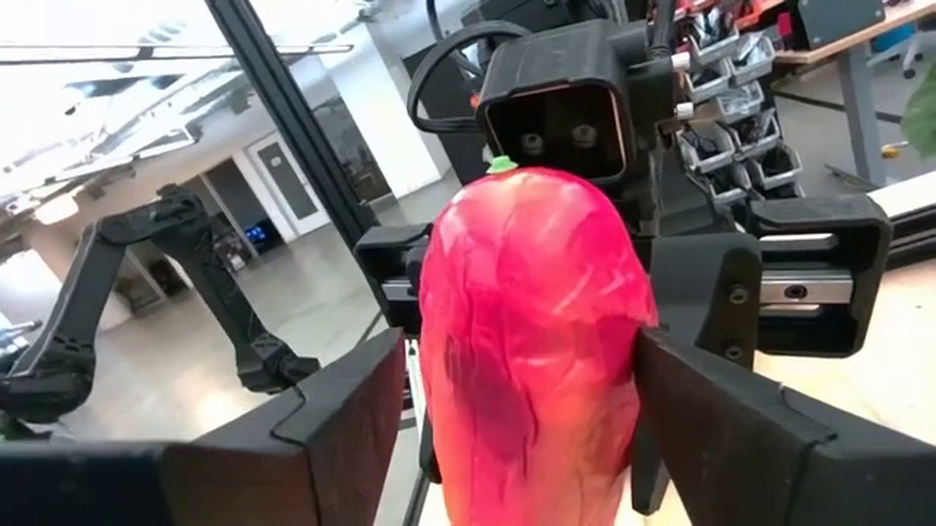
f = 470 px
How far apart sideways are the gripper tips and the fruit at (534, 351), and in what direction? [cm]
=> In the left-right direction, the fruit at (534, 351) is displaced from the claw by 0.3 centimetres right.
